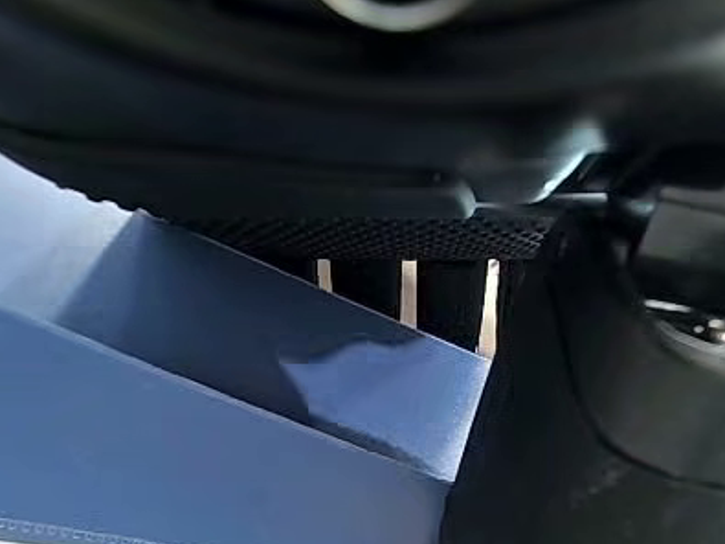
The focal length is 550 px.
Which has the larger distance to the camera, point (202, 493) or point (566, 306)?
(A) point (202, 493)
(B) point (566, 306)
A

What's the camera's distance to point (544, 261)?
(A) 3.9 cm
(B) 6.5 cm
(C) 1.4 cm
(D) 2.4 cm
B

What is the distance between the camera and point (44, 346)?
(A) 3.8 cm
(B) 2.0 cm
(C) 7.2 cm
(D) 13.6 cm
C

how far apart point (498, 519) and point (202, 493)
(A) 4.5 cm
(B) 2.6 cm
A

What's the as-the-crow-flies distance from point (544, 261) to point (44, 346)?
(A) 6.2 cm
(B) 3.5 cm
A

Depth of point (426, 245) from the viewer?
(A) 12.6 cm
(B) 8.4 cm
B

